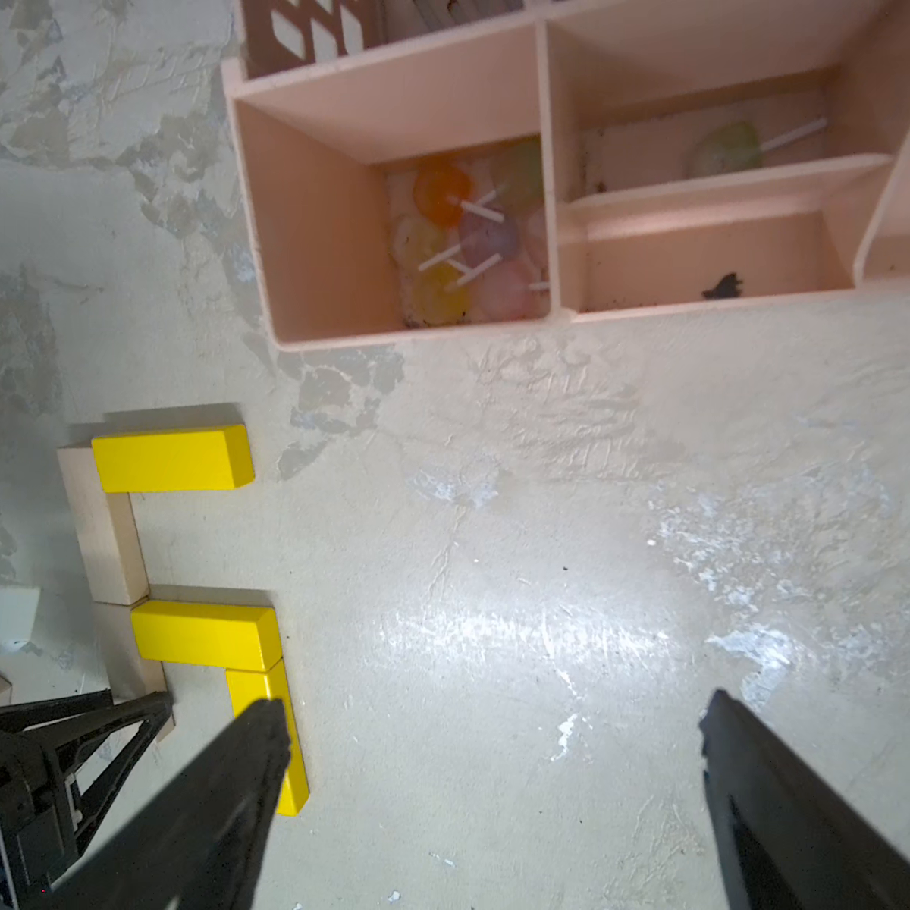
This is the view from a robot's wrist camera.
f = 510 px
How much space is there between your fingertips and the yellow bar at (176, 459)? I need it in meters. Reply in plain English. Straight-line range from the fingertips to the yellow bar at (176, 459): 0.248 metres.
